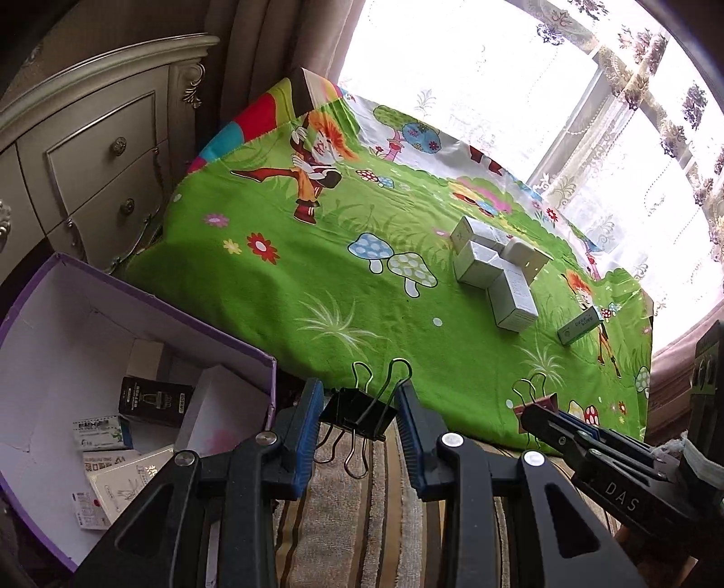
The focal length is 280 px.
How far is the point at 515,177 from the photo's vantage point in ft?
1.889

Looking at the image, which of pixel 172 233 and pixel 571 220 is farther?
pixel 571 220

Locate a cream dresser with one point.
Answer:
(91,149)

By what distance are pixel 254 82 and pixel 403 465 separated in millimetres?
579

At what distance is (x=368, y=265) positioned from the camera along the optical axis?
0.904 ft

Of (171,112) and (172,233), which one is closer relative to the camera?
(172,233)

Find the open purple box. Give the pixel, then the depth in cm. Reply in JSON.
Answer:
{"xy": [136, 294], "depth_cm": 18.2}

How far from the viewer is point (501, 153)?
0.577 m

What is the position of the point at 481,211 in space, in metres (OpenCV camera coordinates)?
(0.240, -0.195, 0.476)

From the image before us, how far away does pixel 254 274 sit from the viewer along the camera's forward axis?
213mm

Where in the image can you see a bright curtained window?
[498,68]

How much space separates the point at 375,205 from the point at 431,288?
0.148 meters

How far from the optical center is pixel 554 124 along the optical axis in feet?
1.548

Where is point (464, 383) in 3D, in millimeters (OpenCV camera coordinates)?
(98, 64, 234)

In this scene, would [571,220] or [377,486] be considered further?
[571,220]

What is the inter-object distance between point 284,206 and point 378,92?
0.489m

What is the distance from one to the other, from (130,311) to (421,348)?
0.932 ft

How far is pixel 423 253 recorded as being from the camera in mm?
321

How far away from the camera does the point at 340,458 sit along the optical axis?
0.150m

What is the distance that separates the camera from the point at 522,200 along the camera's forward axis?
1.849 ft
